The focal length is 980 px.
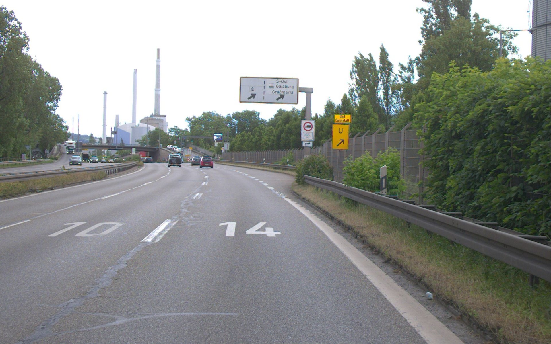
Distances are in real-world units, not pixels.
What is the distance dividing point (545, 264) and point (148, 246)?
900 centimetres

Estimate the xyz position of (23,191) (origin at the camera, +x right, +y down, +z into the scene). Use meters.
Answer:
(-9.55, 0.87, 37.48)

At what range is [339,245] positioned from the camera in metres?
16.6

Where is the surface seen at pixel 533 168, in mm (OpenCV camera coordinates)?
(3277, -1, 12421)

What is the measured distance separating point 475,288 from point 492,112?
432cm

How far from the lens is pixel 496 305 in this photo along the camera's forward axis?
8.81m

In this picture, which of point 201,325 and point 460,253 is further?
point 460,253

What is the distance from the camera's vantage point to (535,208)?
39.3ft

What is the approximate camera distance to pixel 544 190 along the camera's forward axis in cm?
1211

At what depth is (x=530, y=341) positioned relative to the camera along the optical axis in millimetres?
7320

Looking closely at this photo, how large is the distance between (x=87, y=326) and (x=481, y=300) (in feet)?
12.0

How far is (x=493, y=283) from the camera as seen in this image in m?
9.98

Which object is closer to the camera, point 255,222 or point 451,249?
point 451,249

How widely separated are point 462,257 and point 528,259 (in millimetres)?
2885

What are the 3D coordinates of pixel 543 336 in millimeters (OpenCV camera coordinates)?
(2045, 1269, 7449)

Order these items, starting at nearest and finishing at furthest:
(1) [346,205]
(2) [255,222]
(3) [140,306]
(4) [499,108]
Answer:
(3) [140,306], (4) [499,108], (2) [255,222], (1) [346,205]

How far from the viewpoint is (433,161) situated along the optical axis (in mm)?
20527

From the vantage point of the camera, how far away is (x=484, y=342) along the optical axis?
26.3ft

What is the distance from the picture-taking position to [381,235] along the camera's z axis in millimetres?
16688

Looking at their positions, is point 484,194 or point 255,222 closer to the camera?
point 484,194

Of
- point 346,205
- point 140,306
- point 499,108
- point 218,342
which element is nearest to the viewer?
point 218,342

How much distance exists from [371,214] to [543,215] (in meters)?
8.90

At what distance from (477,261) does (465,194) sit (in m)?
3.99
